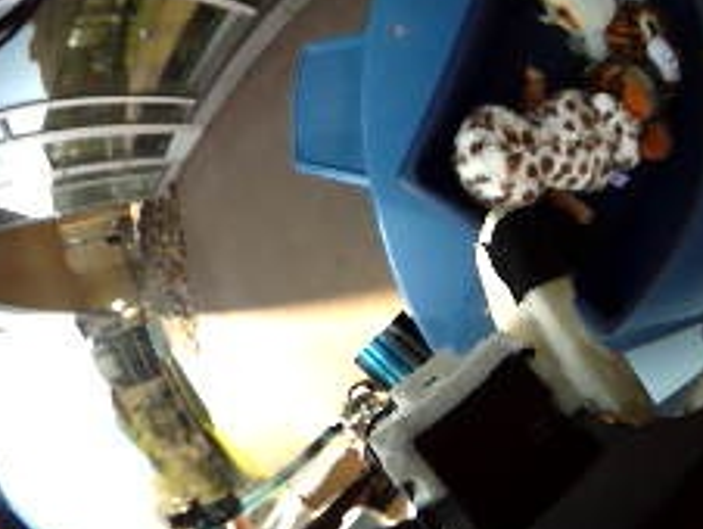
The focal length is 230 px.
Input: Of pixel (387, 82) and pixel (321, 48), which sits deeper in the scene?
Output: Pixel (321, 48).
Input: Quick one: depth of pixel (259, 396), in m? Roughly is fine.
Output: 3.2 m.
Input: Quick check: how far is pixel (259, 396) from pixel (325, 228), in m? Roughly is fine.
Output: 3.1 m.
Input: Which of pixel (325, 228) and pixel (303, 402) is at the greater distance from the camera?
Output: Pixel (303, 402).
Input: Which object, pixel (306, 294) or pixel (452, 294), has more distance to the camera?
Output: Pixel (306, 294).
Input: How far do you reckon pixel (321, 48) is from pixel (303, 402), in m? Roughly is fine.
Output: 2.9 m.
